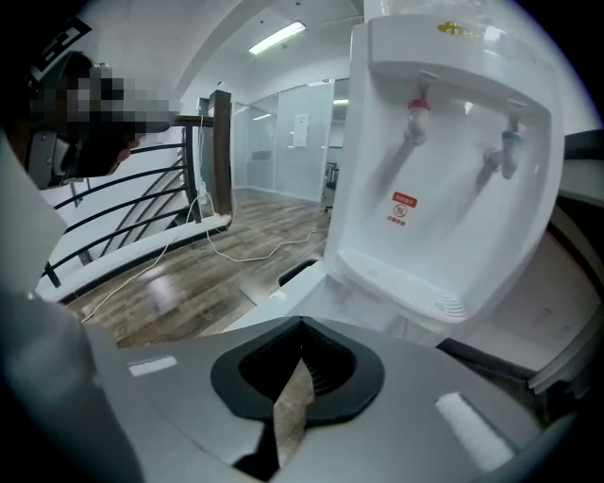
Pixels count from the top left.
> does point (247, 213) sit closer to the lens than the ribbed drip tray near (405, 282) does
No
> Taking depth into account, what's the distance between point (347, 157) and the ribbed drip tray near (405, 282)? Use inches. No need to be exact.
8 inches
> Is it point (377, 254) or point (347, 157) that's farther from the camera?
Point (377, 254)
> Depth of the dark railing near (222, 157) from the viewer? Use inches. No need to be exact.
41 inches
